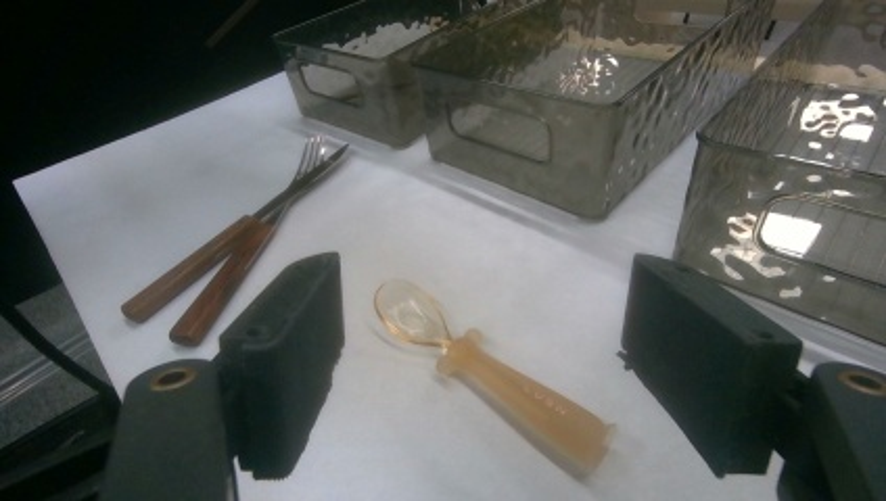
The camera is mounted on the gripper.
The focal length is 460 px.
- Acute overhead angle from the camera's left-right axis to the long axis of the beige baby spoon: 50°
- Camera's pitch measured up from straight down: 48°
